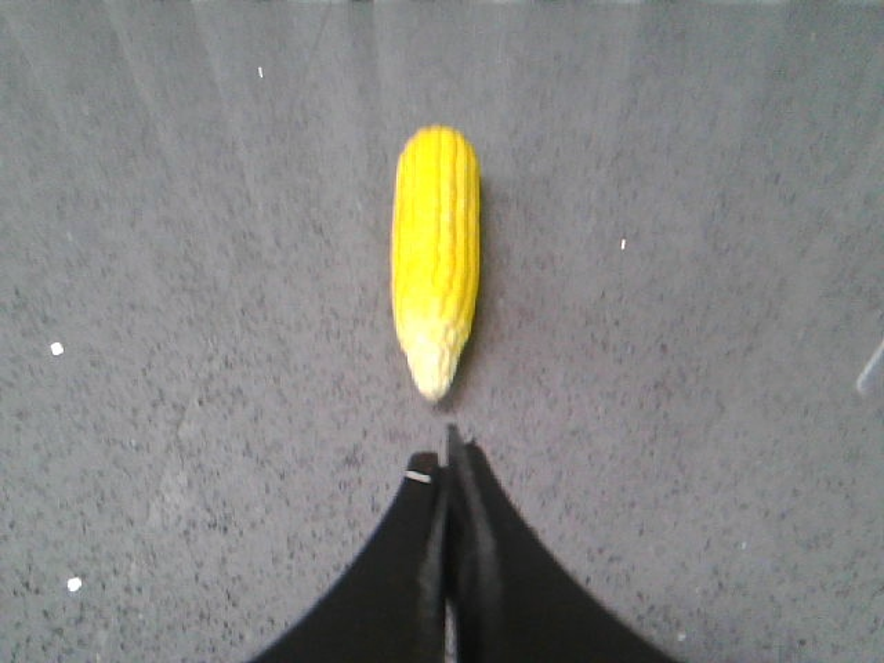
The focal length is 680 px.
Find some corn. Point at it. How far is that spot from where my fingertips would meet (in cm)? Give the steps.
Where the fingertips would meet: pixel (455, 502), depth ≈ 11.7 cm
Corn: pixel (434, 247), depth ≈ 34.3 cm
Ahead = object depth - fingertip depth = 34.3 - 11.7 = 22.6 cm
Right of the fingertips ≈ -0.5 cm
Down from the fingertips ≈ -6.6 cm
Total distance = sqrt(ahead^2 + right^2 + down^2) = sqrt(22.6^2 + (-0.5)^2 + (-6.6)^2) = 23.5 cm
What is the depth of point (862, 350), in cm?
35.2
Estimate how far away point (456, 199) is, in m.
0.368
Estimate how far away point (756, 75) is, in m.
0.534
